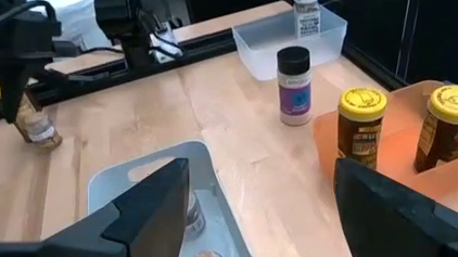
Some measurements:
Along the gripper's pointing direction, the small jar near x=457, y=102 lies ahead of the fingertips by 23.6cm.
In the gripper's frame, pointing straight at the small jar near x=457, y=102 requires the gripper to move down.
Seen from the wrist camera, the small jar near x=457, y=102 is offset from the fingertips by 21.9cm right.
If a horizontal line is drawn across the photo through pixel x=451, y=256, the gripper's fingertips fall above it.
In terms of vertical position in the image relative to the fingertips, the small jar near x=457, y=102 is further up.
